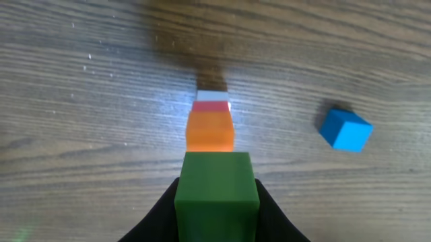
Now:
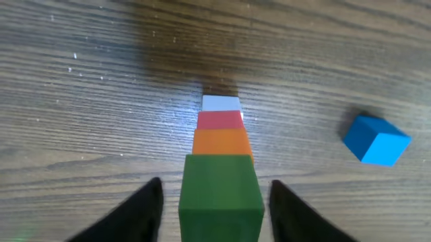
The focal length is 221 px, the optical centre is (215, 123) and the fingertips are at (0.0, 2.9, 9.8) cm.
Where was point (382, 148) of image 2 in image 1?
[353, 139]
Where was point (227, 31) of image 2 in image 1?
[217, 37]
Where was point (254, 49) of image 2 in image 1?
[240, 51]
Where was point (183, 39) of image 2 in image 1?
[180, 43]
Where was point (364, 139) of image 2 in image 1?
[337, 130]
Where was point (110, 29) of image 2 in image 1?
[121, 34]
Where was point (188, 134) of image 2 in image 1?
[184, 125]
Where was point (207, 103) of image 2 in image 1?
[200, 98]
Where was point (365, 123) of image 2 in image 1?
[337, 116]
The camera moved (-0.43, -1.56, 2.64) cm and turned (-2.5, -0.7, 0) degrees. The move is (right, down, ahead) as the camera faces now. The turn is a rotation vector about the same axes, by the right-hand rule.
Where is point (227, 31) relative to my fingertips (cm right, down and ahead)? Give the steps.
Same point in image 1: (217, 37)
Lens distortion: small
With the camera's turn undone = (217, 37) rotated by (2.5, 0.7, 0) degrees = (220, 26)
Shift in x = 220 − 227 = -7 px, too small to triangulate
Estimated depth ≈ 13.8 cm
Right of the camera = (x − centre x) × depth ÷ focal length = (227 − 215) × 13.8 ÷ 221 = 0.7 cm
Down from the camera = (y − centre y) × depth ÷ focal length = (31 − 123) × 13.8 ÷ 221 = -5.7 cm
Offset = (right, down, depth) − fingertips = (0.7, -5.7, 13.8) − (0.0, 2.9, 9.8) = (0.7, -8.6, 4.0) cm
If I closed now, would that point be between the fingertips? no
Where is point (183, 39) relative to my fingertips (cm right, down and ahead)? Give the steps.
Same point in image 1: (180, 43)
Lens distortion: small
With the camera's turn undone = (180, 43) rotated by (2.5, 0.7, 0) degrees = (182, 32)
Shift in y = 32 − 39 = -7 px, too small to triangulate
Estimated depth ≈ 13.9 cm
Right of the camera = (x − centre x) × depth ÷ focal length = (183 − 215) × 13.9 ÷ 221 = -2.0 cm
Down from the camera = (y − centre y) × depth ÷ focal length = (39 − 123) × 13.9 ÷ 221 = -5.3 cm
Offset = (right, down, depth) − fingertips = (-2.0, -5.3, 13.9) − (0.0, 2.9, 9.8) = (-2.0, -8.2, 4.1) cm
If I closed now, would that point be between the fingertips? no
